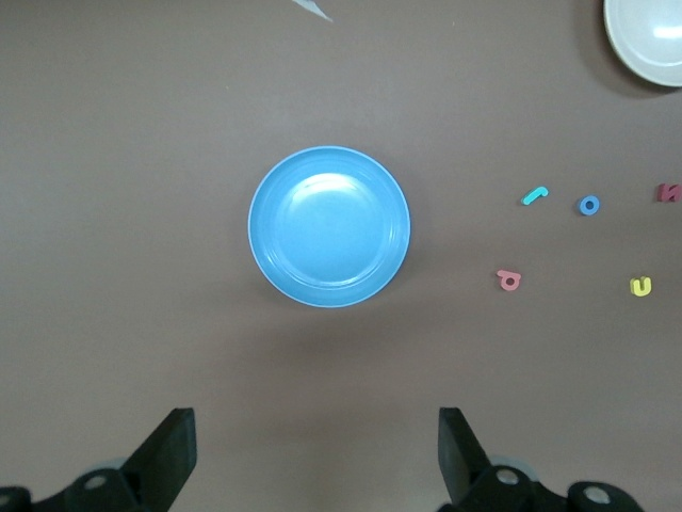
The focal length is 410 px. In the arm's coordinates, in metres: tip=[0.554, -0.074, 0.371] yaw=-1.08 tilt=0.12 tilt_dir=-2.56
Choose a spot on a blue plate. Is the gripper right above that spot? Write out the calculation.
Blue plate: at (329, 226)
Where the gripper would land: (332, 250)
Gap right in the picture ≈ -0.003 m
Gap up in the picture ≈ 0.029 m
Picture right, in the arm's axes = (cos(yaw), sin(yaw)) = (cos(-1.08), sin(-1.08)) = (0.471, -0.882)
Picture up, in the arm's axes = (-sin(yaw), cos(yaw)) = (0.882, 0.471)
Move = gap right · picture right + gap up · picture up = -0.003 · (0.471, -0.882) + 0.029 · (0.882, 0.471) = (0.024, 0.016) m
New position = tip + move = (0.554, -0.074) + (0.024, 0.016) = (0.578, -0.058) m
Length of the move = √(0.024² + 0.016²) = 0.029 m
Lined up (within 0.02 m)? 0.029 ≥ 0.02, so no
